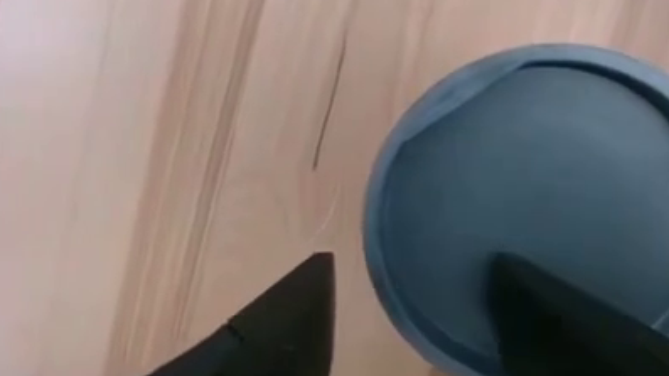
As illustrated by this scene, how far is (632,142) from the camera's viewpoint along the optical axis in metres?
0.09

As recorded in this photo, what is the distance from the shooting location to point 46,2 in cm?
16.3

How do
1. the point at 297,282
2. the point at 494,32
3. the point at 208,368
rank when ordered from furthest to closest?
the point at 494,32 > the point at 297,282 > the point at 208,368

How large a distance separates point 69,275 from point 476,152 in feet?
0.45

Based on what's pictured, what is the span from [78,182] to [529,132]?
13.5cm

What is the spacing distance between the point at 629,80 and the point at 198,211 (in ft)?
0.39

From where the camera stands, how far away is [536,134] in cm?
9.1

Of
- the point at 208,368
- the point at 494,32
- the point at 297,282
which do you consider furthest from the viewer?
the point at 494,32

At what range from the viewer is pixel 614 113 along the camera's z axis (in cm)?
8.8

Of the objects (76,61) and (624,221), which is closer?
(624,221)

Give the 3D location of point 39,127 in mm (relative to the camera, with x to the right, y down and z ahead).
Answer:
(-88, -18, 169)

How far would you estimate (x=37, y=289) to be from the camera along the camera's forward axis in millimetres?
177

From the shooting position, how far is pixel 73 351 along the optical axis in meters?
0.18

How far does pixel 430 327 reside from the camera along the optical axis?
0.10 m

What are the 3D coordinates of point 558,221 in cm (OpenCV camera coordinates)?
(3.9, 0.6, 9.2)

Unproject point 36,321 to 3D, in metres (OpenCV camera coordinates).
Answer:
(-0.094, 0.042, 0.178)

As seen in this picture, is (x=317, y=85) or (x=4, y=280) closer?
(x=317, y=85)

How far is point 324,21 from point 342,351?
9.2 centimetres

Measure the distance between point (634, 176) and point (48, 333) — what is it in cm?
17.3

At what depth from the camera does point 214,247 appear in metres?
0.16

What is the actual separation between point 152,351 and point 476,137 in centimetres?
12.6

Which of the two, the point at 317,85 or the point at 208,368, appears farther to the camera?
the point at 317,85

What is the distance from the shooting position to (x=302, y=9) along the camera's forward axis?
0.485 feet
